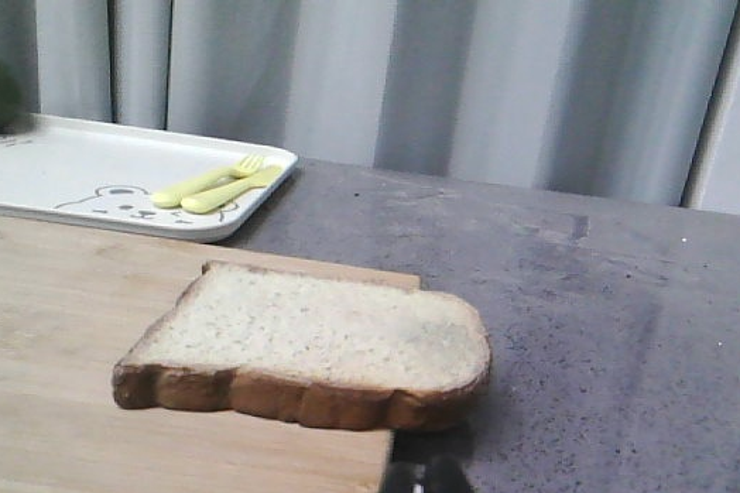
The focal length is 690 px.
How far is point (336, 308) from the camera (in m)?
0.316
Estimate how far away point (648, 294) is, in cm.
47.7
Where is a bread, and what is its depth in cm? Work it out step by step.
Location: (290, 346)
Edge pixels: (146, 332), (488, 367)
Apparent span = sqrt((488 - 146)^2 + (367 - 332)^2) = 344 px
True span ≈ 13.6 cm
Distance = focal length * true span / apparent span = 690 * 13.6 / 344 = 27.3 cm
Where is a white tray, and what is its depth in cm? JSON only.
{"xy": [84, 173], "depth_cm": 56.7}
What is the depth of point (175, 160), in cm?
63.8
